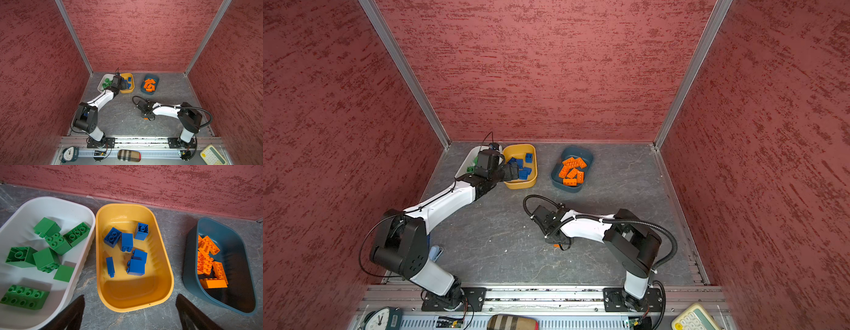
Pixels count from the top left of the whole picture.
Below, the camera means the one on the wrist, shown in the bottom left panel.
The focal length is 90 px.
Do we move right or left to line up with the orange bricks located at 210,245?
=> Right, I think.
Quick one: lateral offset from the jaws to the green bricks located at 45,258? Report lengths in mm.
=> Should be 185 mm left.
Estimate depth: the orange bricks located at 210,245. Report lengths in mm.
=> 340 mm, roughly.
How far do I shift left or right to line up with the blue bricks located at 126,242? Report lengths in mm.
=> Maybe 8 mm left.
